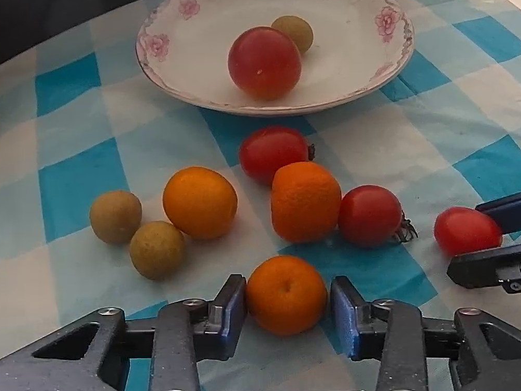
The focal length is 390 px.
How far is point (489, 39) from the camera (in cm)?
28.5
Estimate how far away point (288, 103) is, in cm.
22.3
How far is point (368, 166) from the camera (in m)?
0.212
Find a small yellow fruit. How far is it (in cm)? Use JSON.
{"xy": [157, 247], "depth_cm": 16.1}
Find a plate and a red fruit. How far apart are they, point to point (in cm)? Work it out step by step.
Plate: at (362, 45), depth: about 25.9 cm
Red fruit: at (264, 59), depth: about 20.5 cm
Difference across the image: about 7.3 cm
Depth difference = 25.9 - 20.5 = 5.4 cm
Distance = sqrt(difference across the image^2 + depth difference^2) = sqrt(7.3^2 + 5.4^2) = 9.1 cm
